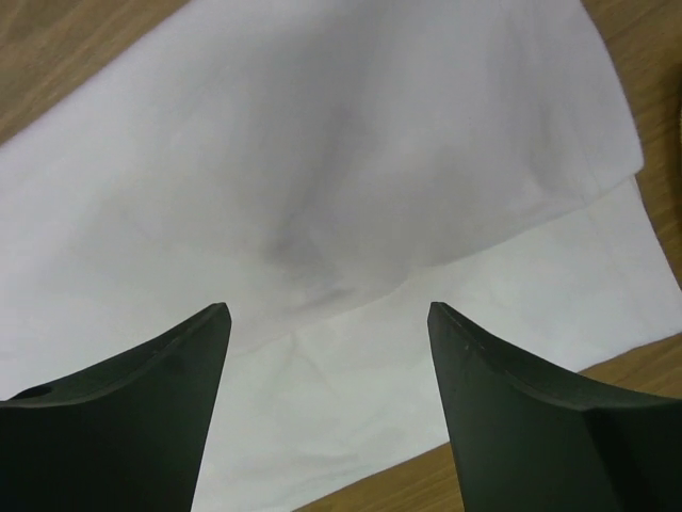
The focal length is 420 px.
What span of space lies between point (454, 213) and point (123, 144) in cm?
13.6

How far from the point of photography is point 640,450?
4.8 cm

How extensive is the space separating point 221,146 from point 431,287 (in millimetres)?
112

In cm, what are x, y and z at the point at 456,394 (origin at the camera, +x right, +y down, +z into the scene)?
(3.1, 3.7, 11.5)

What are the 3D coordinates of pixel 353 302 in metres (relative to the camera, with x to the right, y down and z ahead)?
(0.004, 0.021, 0.199)

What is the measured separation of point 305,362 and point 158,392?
124 mm

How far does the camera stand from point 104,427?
0.07m

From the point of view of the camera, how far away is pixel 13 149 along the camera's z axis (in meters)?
0.16

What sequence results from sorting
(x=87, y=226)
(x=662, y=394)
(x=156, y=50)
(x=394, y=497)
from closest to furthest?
(x=156, y=50) → (x=87, y=226) → (x=662, y=394) → (x=394, y=497)

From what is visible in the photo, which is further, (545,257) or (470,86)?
(545,257)

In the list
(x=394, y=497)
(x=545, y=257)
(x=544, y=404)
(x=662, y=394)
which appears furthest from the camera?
(x=394, y=497)

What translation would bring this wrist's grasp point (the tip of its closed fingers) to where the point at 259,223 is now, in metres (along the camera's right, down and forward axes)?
(-0.030, -0.034, 0.028)

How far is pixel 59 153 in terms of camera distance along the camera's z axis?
158mm

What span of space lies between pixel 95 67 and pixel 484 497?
177 mm

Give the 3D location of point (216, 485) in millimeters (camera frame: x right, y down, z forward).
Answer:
(-79, 142, 259)

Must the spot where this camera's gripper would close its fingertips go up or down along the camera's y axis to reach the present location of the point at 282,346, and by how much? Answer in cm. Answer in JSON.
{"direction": "down", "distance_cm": 2.4}

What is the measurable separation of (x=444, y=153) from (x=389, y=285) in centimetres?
6.4

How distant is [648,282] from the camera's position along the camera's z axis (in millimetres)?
206

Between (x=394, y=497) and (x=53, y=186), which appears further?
(x=394, y=497)

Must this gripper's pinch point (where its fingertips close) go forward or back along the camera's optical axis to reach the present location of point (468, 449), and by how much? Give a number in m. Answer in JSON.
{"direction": "back", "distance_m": 0.043}

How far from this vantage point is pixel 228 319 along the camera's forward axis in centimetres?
15.4

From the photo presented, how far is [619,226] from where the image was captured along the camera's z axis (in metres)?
0.19

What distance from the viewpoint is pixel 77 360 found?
20.4 centimetres

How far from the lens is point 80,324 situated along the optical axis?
0.639 feet

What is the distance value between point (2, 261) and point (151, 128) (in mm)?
92

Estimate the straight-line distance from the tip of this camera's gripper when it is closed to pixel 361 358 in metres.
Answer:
0.08

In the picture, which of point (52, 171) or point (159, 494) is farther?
point (52, 171)
